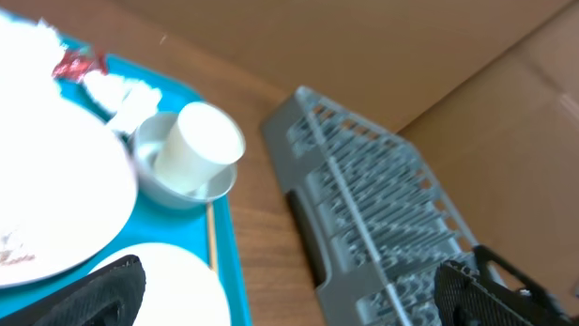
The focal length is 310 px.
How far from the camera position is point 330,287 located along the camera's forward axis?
1.285ft

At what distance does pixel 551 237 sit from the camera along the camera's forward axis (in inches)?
27.11

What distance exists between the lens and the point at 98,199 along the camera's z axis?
27.4cm

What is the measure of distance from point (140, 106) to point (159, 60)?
0.18 m

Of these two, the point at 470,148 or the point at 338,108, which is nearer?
the point at 338,108

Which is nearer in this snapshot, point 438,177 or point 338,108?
point 338,108

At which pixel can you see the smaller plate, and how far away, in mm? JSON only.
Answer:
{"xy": [169, 289], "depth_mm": 262}

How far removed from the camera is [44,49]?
0.31 meters

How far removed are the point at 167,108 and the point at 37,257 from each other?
243 millimetres

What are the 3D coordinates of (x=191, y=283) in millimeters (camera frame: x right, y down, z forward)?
(-85, 105, 266)

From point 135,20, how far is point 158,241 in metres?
0.38

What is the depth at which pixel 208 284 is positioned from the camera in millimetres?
266

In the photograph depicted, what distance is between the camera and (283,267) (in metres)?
0.39

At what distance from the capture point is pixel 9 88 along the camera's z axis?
27.5cm

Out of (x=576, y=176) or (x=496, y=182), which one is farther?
(x=496, y=182)

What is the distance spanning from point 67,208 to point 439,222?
68.0cm

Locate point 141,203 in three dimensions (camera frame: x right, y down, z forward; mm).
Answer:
(-151, 41, 311)

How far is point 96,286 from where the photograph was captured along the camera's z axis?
0.07 m
